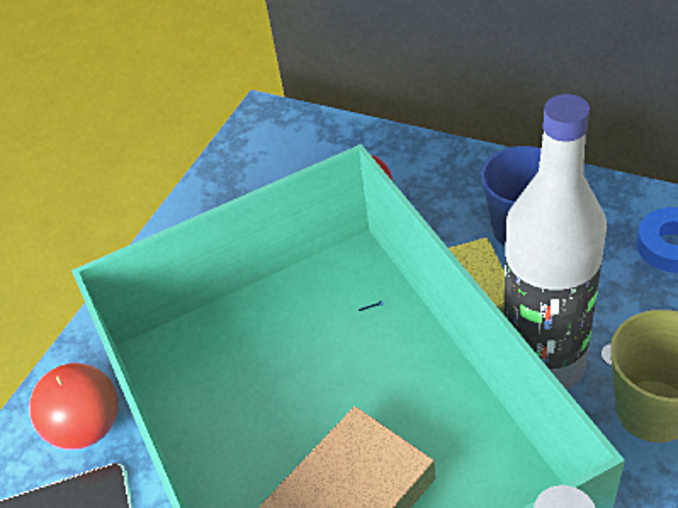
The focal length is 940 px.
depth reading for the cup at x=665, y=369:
0.829 m
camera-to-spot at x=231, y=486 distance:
0.819 m
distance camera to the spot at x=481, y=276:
0.909 m
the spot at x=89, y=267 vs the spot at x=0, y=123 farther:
The spot at x=0, y=123
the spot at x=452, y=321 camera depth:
0.875 m
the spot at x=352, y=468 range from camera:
0.781 m
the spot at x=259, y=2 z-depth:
2.710 m
